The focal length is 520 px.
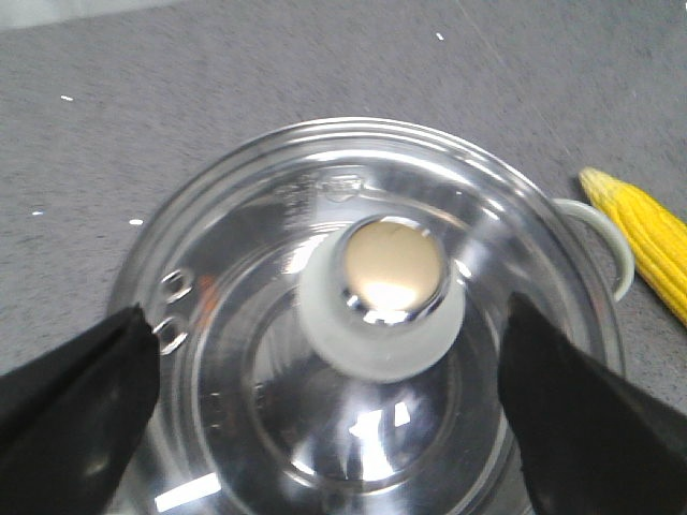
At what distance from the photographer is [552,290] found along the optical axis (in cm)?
28.0

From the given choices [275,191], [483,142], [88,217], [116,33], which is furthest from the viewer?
[116,33]

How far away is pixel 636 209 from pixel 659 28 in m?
0.31

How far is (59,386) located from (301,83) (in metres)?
0.48

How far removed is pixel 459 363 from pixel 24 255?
1.075 feet

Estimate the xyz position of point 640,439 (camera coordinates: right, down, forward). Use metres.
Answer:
(0.037, 0.026, 0.067)

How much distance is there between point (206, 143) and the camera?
1.548 ft

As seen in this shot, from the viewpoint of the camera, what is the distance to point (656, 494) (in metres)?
0.06

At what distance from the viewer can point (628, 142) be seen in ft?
1.67

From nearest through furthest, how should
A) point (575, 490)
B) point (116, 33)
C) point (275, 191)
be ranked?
point (575, 490), point (275, 191), point (116, 33)

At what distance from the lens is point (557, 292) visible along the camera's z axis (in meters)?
0.28

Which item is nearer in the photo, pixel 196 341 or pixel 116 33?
pixel 196 341

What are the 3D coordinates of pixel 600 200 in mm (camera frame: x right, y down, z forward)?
(212, -28, 438)

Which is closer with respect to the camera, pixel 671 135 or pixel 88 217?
pixel 88 217

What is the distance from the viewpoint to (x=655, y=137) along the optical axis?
0.52 m

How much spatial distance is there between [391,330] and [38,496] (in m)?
0.15

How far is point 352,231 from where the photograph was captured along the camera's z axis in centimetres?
20.7

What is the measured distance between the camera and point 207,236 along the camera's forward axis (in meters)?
0.28

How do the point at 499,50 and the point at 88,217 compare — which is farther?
the point at 499,50

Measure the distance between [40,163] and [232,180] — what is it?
0.833 feet

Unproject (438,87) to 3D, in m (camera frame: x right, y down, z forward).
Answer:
(0.095, -0.147, 0.531)

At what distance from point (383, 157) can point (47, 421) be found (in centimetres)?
25.0

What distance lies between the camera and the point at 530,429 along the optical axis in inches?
3.62
